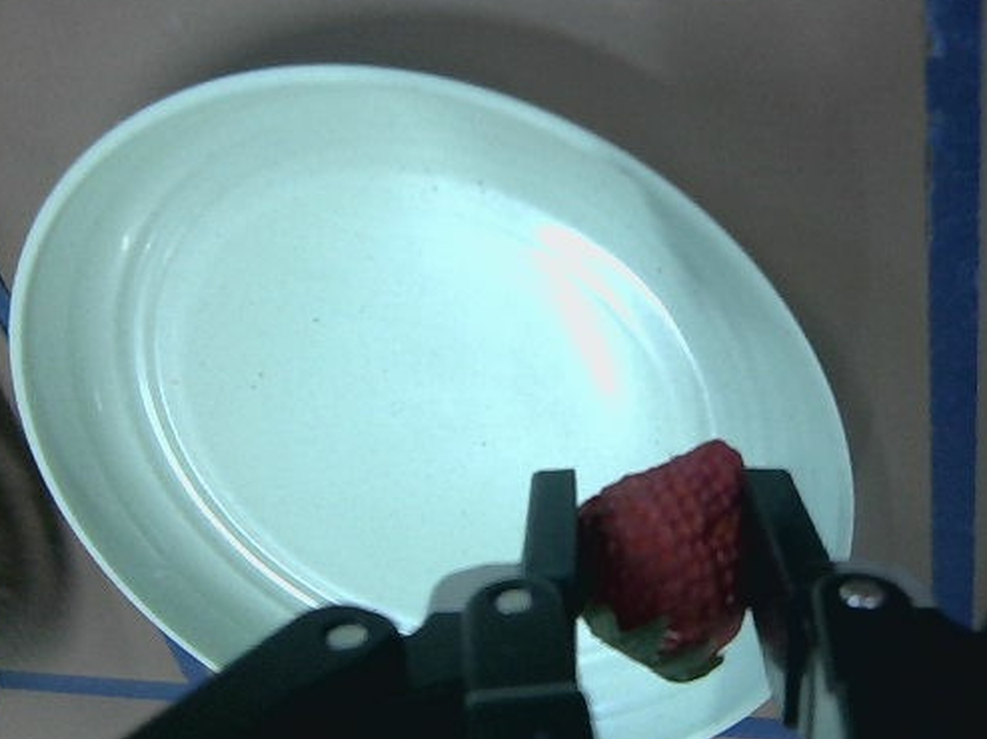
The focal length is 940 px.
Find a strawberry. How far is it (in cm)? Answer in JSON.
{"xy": [658, 536], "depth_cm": 13.7}
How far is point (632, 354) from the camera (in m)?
0.21
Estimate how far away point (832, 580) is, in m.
0.12
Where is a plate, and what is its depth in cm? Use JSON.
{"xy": [330, 300], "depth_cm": 21.9}
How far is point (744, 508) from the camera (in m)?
0.15
